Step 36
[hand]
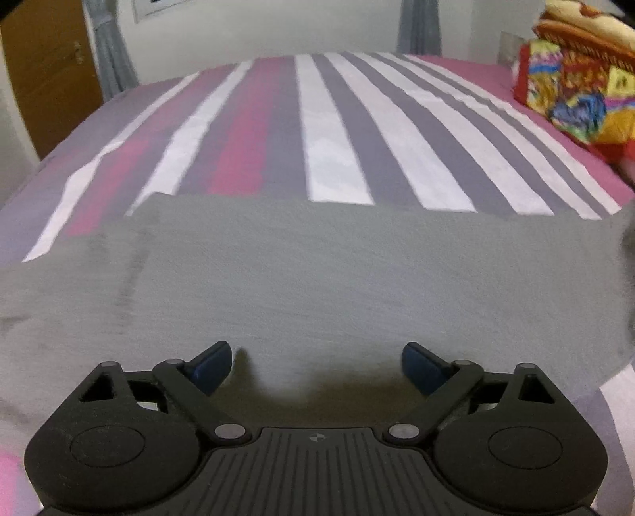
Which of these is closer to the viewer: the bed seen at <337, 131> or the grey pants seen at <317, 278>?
the grey pants
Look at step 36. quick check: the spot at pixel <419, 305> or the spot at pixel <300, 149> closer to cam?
the spot at pixel <419, 305>
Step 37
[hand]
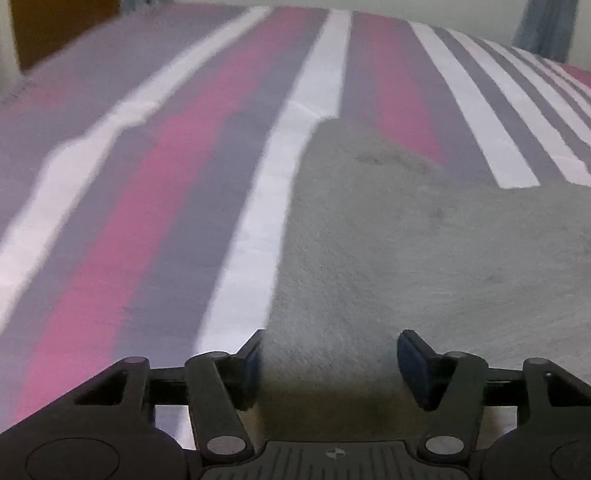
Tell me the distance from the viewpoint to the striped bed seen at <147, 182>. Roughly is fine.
29 centimetres
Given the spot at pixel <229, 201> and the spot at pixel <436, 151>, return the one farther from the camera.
the spot at pixel <436, 151>
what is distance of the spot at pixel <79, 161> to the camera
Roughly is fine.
31 centimetres
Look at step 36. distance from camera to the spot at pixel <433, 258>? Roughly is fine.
20 centimetres
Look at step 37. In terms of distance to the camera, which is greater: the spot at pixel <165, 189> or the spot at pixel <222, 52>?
the spot at pixel <222, 52>
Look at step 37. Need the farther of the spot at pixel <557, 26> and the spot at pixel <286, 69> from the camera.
the spot at pixel <557, 26>
